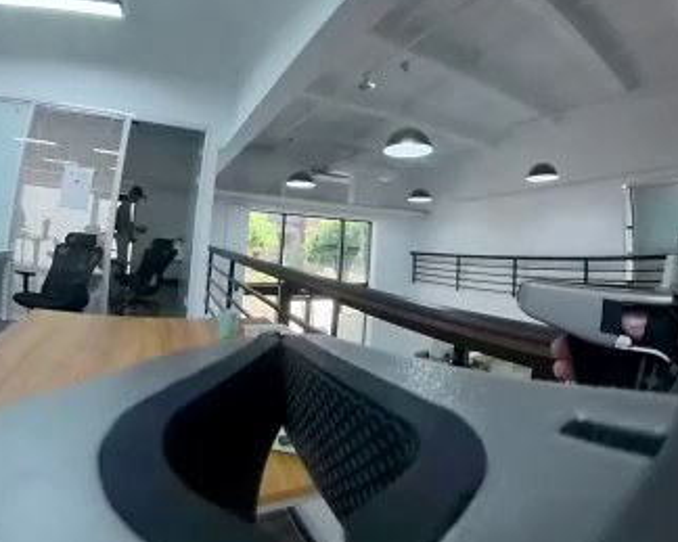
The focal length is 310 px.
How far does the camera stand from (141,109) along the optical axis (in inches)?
105.49

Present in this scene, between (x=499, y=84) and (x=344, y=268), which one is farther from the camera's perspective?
(x=344, y=268)

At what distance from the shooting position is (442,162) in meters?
7.357

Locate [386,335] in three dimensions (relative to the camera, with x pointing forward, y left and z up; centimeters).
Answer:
(801.6, -115.1, -159.4)

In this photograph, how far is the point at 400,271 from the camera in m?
8.380

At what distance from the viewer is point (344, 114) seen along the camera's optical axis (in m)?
4.977

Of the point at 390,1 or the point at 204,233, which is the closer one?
the point at 390,1

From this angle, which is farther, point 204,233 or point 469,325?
point 204,233

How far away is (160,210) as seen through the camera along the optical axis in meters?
5.139

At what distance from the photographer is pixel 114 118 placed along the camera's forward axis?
2540 millimetres

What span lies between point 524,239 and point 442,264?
209.8 cm

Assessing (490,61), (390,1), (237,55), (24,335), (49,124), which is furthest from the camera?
(490,61)

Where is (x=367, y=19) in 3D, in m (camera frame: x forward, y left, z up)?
(1.125, -0.170, 1.095)

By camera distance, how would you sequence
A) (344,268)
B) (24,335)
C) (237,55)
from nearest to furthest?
(24,335) → (237,55) → (344,268)

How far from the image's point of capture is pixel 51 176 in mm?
2311

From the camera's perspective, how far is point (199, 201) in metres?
3.181

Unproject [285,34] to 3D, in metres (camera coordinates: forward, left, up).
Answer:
(1.626, 0.303, 1.504)

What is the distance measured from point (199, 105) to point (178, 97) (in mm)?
265

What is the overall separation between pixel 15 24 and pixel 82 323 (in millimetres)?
3866

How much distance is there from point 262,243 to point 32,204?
192.69 inches

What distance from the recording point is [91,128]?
96.00 inches

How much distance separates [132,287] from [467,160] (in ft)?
23.280

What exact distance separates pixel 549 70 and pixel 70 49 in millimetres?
6488
